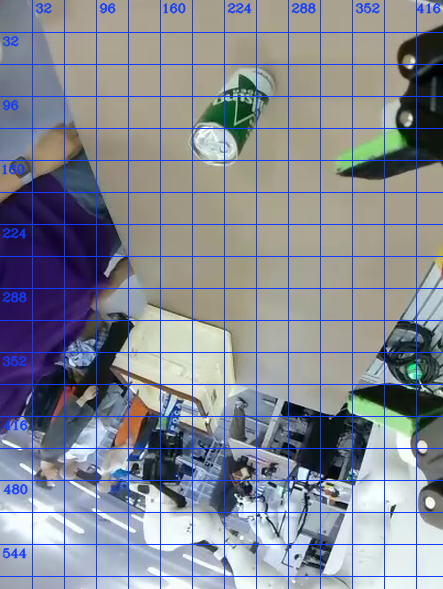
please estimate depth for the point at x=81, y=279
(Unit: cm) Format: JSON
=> {"estimate_cm": 83.1}
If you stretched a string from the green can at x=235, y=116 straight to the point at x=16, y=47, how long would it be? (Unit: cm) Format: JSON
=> {"estimate_cm": 181.3}
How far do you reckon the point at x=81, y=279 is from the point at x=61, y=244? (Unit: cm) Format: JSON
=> {"estimate_cm": 9.0}
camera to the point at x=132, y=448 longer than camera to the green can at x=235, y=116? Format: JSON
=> {"estimate": true}
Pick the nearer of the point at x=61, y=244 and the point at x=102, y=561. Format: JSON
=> {"estimate": "point at x=61, y=244"}
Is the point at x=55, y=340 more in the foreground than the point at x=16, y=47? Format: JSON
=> {"estimate": true}
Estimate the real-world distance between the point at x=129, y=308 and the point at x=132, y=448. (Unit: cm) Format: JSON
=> {"estimate_cm": 208.9}
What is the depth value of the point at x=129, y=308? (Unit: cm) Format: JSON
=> {"estimate_cm": 323.3}
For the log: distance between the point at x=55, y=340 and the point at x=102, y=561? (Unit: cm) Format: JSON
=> {"estimate_cm": 445.0}
